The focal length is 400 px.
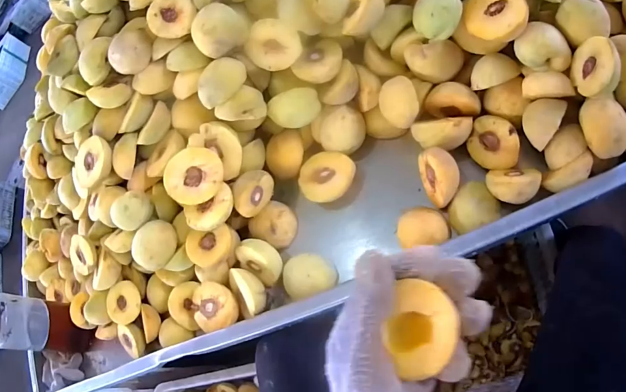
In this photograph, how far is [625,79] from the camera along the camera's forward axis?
34.6 cm

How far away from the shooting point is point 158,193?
21.44 inches

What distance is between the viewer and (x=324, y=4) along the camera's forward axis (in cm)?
43.6

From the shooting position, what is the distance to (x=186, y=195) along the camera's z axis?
0.480 meters

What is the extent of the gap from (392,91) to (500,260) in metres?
0.457

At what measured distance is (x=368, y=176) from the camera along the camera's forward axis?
54.4cm

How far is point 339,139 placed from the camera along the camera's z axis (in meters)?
0.517

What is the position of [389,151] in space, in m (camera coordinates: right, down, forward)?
(0.104, -0.061, 0.542)

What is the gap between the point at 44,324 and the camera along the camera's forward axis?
570mm

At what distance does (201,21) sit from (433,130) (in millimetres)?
309

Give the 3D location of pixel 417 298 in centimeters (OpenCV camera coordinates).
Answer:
(6.5, 6.3, 24.0)

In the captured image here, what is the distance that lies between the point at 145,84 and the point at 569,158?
1.774 ft

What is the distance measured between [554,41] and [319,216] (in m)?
0.381

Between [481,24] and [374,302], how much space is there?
0.340 metres

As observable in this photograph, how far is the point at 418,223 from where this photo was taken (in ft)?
1.459

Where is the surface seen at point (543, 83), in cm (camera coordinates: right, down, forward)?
(25.0, -13.1, 37.7)

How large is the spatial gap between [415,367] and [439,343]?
0.024 m

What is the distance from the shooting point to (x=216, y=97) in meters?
0.466
